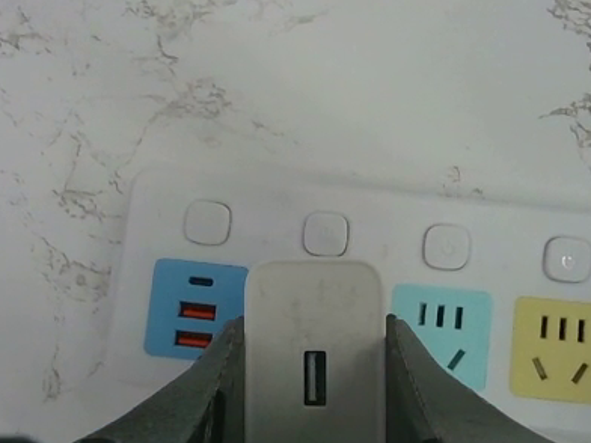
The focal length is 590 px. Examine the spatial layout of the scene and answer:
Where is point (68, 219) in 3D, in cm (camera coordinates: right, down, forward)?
(-9.3, -0.1, 24.8)

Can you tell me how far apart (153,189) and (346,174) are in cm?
7.9

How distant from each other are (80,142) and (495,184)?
0.171m

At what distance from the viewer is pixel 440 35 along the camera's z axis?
0.815 ft

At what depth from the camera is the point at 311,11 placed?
255 millimetres

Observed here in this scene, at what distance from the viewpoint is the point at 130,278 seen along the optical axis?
240mm

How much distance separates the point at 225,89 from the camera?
0.827 ft

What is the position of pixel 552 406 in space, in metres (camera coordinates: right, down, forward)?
(0.099, 0.071, 0.217)

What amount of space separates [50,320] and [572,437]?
0.210m

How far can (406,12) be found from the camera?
0.825 ft

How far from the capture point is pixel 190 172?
247 millimetres

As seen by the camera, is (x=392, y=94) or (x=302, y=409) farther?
(x=392, y=94)

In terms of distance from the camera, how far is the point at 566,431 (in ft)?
0.703

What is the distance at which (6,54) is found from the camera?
26.4 centimetres

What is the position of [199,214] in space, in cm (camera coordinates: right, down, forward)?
(-3.8, -0.2, 24.3)

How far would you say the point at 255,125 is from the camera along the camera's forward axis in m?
0.248

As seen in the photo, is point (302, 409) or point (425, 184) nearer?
point (302, 409)

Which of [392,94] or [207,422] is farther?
[392,94]

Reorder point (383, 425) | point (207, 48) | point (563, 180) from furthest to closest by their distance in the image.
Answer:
1. point (207, 48)
2. point (563, 180)
3. point (383, 425)

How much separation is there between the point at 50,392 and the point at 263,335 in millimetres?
146

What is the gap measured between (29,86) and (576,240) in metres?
0.235

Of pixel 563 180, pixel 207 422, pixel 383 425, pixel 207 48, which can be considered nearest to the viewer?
pixel 207 422

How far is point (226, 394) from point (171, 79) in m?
0.183
